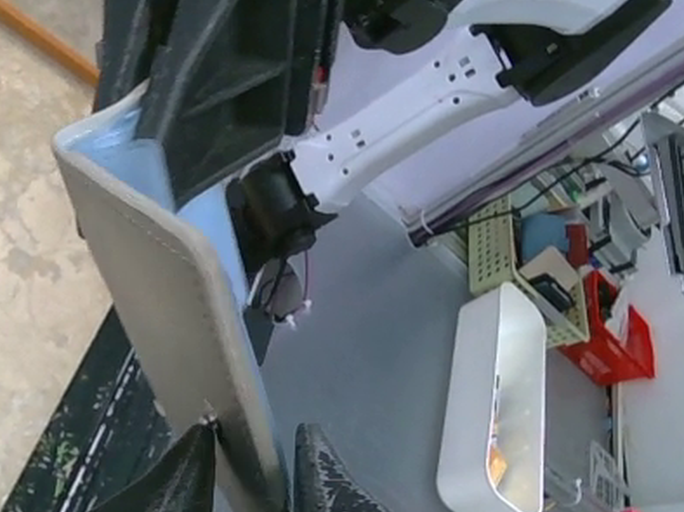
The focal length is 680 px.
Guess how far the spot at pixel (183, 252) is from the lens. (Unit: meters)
0.114 meters

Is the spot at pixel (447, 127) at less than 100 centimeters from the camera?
Yes

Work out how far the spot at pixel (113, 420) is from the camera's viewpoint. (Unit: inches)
21.6 inches

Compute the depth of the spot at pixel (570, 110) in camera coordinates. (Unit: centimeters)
86.1 centimeters

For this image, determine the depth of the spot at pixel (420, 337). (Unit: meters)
0.911 meters

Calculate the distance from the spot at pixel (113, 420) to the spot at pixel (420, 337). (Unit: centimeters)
47.1 centimeters

